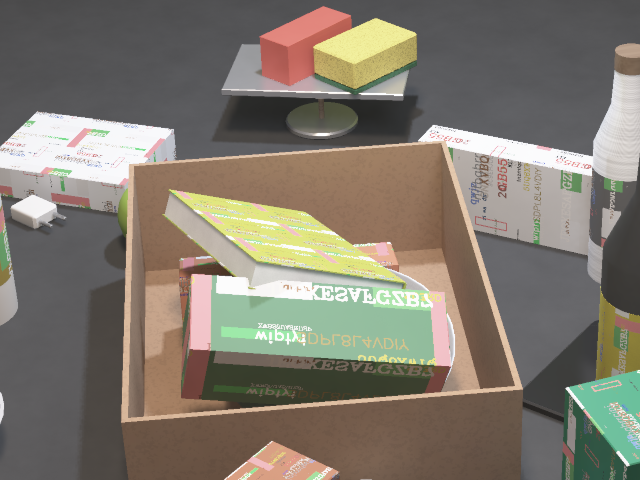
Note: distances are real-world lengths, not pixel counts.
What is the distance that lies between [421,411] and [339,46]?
2.138 ft

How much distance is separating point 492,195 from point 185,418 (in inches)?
20.50

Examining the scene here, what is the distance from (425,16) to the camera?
7.062 feet

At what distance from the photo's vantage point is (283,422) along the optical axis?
1.271 meters

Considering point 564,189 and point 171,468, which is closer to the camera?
point 171,468

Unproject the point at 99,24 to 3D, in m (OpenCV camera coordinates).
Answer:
(-0.281, -0.275, 2.173)

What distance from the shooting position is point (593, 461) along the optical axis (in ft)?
3.932

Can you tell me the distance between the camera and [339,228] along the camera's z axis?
5.412ft

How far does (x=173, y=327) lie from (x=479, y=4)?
0.792 m

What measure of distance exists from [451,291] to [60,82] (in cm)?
65.3

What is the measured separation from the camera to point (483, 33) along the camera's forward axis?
2.102m

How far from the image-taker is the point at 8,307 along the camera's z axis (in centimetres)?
159.4

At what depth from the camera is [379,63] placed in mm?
1826

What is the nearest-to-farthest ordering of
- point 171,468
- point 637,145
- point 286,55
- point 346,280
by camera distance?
point 171,468
point 346,280
point 637,145
point 286,55

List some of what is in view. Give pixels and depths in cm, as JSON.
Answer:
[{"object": "block", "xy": [298, 44], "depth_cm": 183.0}, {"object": "charger", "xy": [35, 212], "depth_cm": 173.6}]

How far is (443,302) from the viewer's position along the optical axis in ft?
4.450

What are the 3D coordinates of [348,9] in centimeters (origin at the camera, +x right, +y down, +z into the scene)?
(3.6, -29.5, 218.1)

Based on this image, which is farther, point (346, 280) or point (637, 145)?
point (637, 145)
